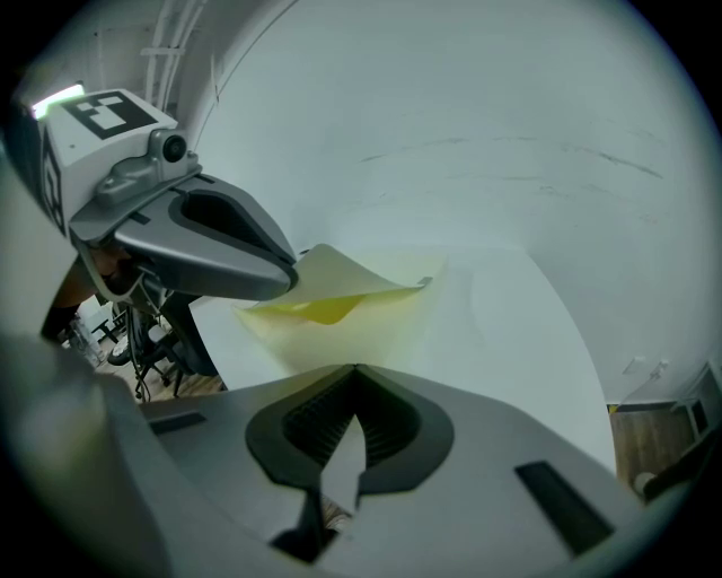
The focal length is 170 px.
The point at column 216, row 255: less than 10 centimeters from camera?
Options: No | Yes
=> Yes
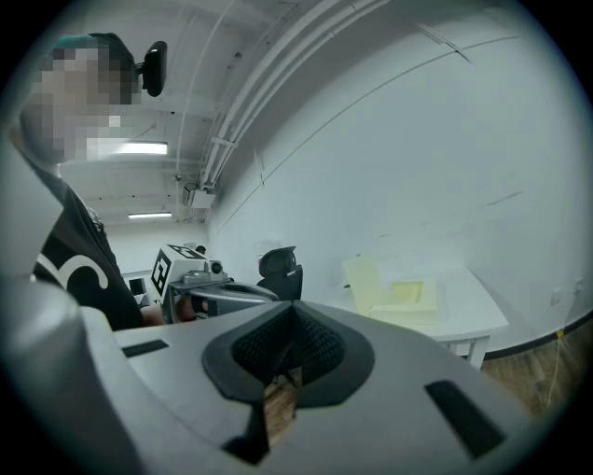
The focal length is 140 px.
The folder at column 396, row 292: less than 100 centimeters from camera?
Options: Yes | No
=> Yes
